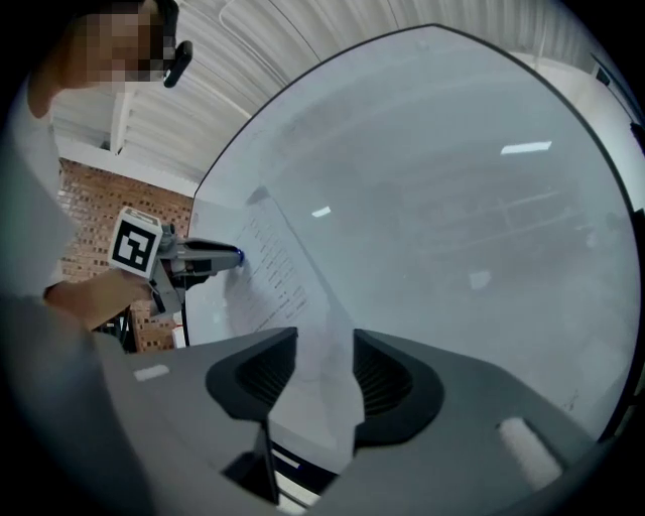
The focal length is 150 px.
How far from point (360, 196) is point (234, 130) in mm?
2281

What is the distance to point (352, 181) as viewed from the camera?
14.6 cm

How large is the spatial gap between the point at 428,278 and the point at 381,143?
14.0 cm

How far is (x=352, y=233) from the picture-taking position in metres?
0.140

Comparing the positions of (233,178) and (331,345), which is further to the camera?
(233,178)

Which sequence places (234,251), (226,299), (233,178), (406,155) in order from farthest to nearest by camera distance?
1. (233,178)
2. (226,299)
3. (234,251)
4. (406,155)

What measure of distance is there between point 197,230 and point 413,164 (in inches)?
26.91

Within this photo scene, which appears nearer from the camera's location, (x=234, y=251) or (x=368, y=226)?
(x=368, y=226)

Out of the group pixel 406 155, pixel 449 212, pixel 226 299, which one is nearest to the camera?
pixel 449 212

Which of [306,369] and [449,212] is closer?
[449,212]

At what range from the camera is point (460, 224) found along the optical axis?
90mm

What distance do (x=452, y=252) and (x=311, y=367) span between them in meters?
0.171

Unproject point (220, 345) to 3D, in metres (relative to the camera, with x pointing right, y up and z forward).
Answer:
(-0.052, -0.044, 0.061)

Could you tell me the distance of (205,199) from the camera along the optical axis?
0.487m

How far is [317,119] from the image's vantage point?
0.637ft

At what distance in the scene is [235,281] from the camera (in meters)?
0.252

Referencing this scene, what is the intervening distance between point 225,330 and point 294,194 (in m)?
0.293

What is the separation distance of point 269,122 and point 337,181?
0.318 m

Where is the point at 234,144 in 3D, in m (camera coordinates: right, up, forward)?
(-0.312, 0.392, 0.415)

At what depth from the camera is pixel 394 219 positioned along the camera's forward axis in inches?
4.69

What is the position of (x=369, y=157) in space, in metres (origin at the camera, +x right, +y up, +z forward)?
(0.047, 0.103, 0.138)

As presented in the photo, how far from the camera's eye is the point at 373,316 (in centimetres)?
11.8

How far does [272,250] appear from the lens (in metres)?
0.201
